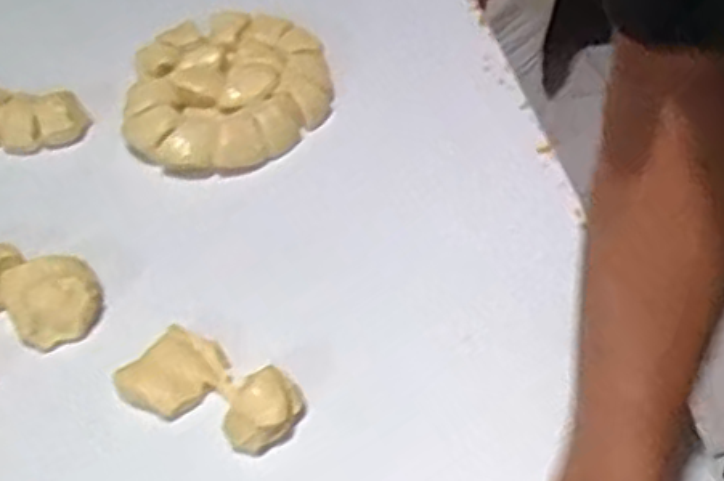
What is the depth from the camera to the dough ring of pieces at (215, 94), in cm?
77.8
